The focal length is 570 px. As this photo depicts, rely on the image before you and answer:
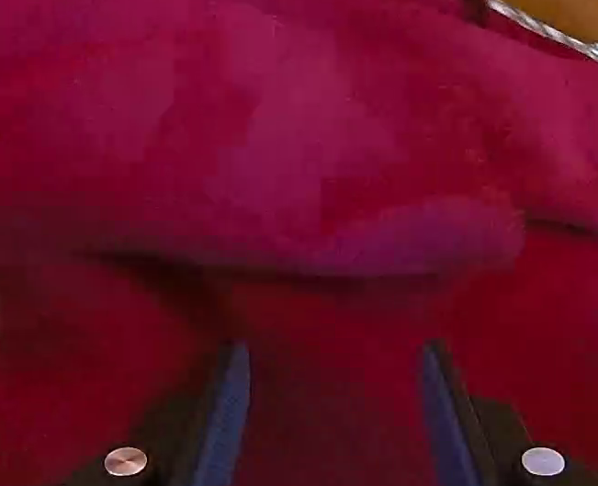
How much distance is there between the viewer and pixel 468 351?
0.630 ft

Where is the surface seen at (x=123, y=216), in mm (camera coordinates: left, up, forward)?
(49, 7, 152)

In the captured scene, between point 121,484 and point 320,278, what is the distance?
117 mm

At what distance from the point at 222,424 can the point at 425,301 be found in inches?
4.77

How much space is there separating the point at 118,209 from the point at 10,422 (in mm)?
65

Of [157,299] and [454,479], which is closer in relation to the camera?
[454,479]

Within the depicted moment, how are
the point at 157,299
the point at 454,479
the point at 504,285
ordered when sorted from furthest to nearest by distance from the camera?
1. the point at 504,285
2. the point at 157,299
3. the point at 454,479

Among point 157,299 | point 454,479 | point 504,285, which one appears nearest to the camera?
point 454,479

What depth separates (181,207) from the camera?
6.23 inches

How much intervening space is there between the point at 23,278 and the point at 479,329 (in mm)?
157

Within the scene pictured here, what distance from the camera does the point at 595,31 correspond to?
21.40 inches

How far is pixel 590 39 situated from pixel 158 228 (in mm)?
588

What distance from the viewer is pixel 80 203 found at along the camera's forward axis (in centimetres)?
14.7

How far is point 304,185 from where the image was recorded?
0.578 feet

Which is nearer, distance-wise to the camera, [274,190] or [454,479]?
[454,479]

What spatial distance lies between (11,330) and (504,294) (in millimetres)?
179

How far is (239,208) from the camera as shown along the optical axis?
6.52 inches

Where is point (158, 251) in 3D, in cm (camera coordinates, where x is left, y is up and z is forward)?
(4.0, -0.3, 15.9)

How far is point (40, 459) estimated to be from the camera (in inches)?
4.65

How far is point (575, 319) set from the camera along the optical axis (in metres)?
0.223

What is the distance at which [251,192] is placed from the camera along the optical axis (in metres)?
0.168

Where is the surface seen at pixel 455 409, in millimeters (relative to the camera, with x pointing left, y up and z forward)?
(-27, -29, 92)
